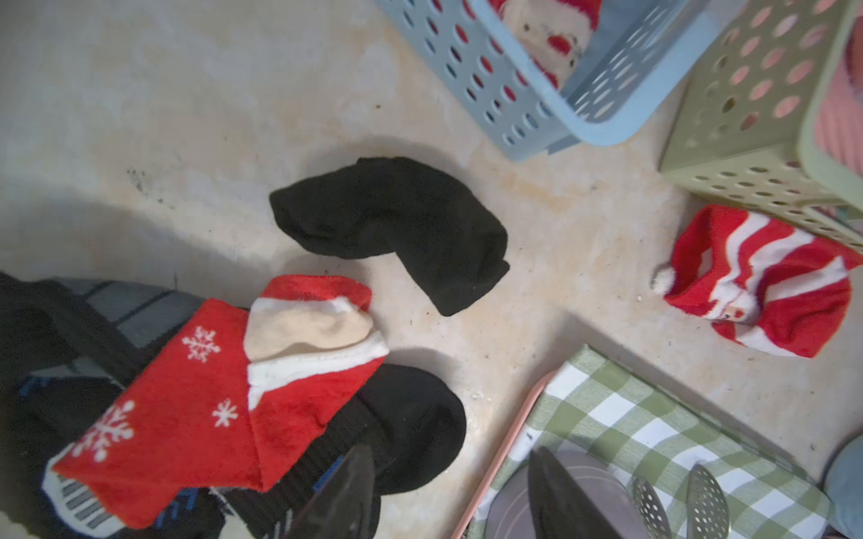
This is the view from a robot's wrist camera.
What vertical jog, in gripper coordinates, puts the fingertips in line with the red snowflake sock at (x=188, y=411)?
Move 2.2 centimetres down.
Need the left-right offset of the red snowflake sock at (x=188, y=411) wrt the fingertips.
Should be 11.6 centimetres to the left.
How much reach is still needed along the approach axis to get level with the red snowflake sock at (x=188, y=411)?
It's 3.6 centimetres.
